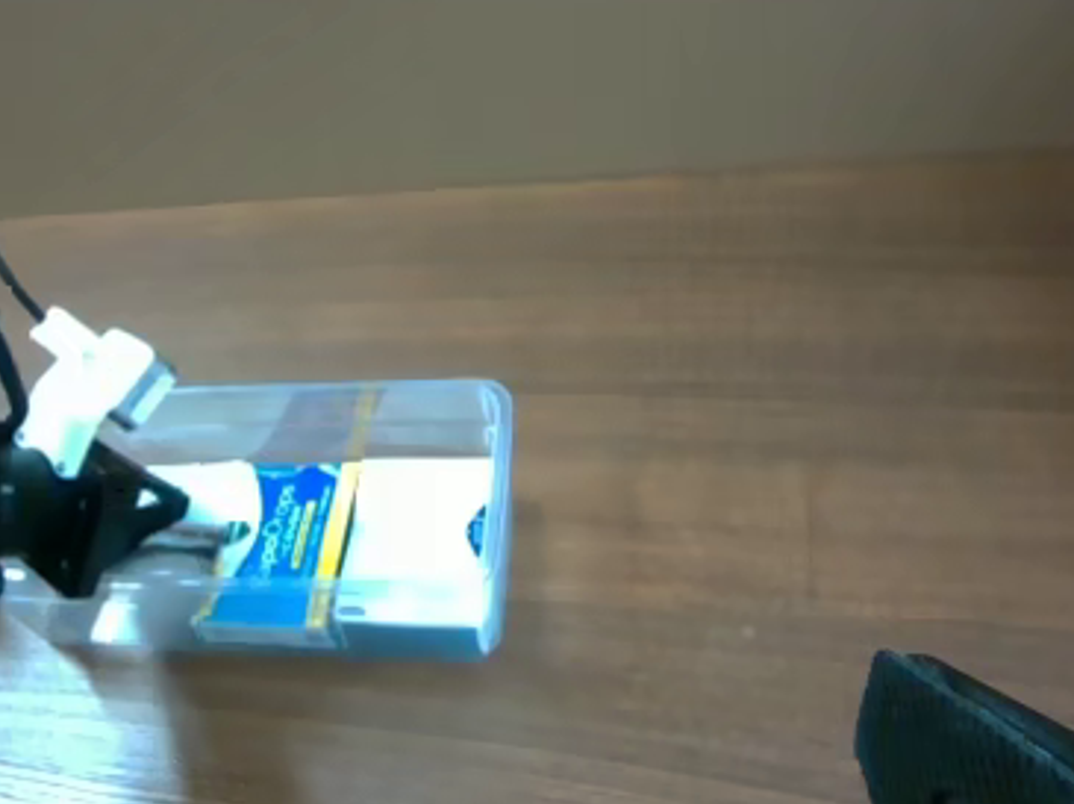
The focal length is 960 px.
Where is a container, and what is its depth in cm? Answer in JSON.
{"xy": [360, 566], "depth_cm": 52.7}
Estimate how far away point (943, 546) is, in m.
0.516
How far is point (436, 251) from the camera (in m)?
0.773
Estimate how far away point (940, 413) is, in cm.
57.4
